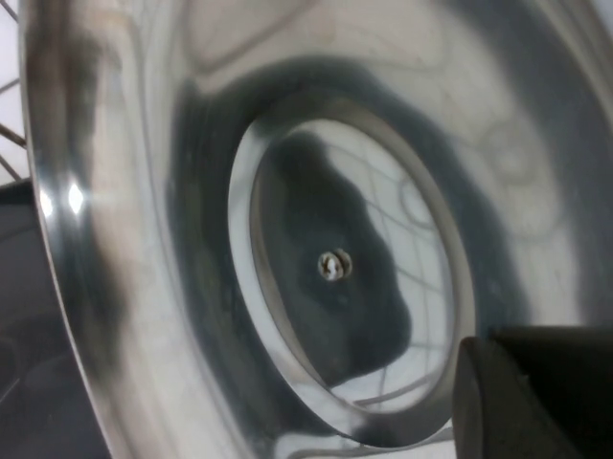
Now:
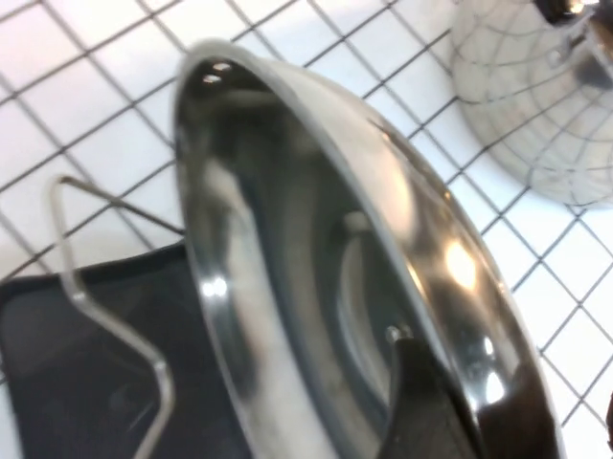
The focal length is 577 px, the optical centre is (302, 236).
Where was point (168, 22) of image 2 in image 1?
out of view
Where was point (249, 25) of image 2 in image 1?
out of view
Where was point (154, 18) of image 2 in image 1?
out of view
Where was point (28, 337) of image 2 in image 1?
out of view
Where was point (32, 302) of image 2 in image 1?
out of view
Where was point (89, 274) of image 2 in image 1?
out of view
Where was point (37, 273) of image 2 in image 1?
out of view
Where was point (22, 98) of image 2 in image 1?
out of view
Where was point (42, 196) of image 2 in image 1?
out of view
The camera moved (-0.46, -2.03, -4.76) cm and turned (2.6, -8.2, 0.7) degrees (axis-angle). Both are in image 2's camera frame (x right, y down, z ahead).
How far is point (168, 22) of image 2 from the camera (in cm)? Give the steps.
In image 1: out of view, so can't triangulate
Depth by eye ≈ 41.2 cm
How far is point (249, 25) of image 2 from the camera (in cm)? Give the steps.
In image 1: out of view, so can't triangulate
Depth by eye ≈ 42.6 cm
